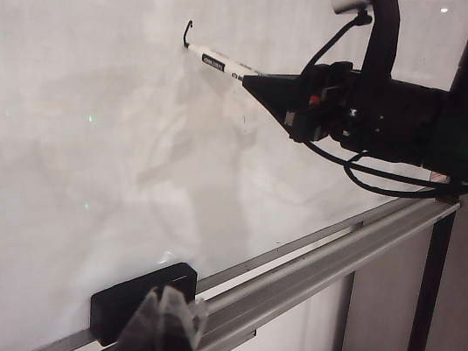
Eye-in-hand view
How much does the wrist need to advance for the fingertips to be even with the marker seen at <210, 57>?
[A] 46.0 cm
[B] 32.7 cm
B

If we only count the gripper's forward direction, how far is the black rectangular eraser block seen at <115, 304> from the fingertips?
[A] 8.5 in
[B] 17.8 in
A

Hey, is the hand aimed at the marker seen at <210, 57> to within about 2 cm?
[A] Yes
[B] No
B

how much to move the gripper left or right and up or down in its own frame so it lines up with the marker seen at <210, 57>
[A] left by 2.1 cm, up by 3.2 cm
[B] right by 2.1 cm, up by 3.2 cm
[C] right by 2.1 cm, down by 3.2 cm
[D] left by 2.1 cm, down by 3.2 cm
C

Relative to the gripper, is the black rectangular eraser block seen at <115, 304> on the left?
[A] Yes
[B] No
A

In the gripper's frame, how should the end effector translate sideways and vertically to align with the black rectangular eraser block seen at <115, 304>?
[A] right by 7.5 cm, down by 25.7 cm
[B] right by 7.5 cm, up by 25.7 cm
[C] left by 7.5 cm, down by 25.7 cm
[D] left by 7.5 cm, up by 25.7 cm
C

